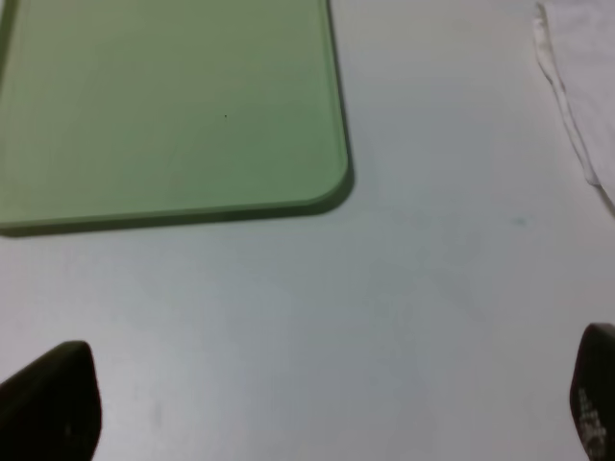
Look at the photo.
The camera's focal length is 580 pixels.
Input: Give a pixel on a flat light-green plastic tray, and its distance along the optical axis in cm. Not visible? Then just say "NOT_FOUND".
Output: x=174, y=107, 43.1 cm
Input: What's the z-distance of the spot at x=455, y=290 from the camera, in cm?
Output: About 37.3 cm.
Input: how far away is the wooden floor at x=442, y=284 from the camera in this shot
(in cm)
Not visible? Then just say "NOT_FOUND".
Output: NOT_FOUND
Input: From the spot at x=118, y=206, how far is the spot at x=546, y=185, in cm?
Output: approx 29.4 cm
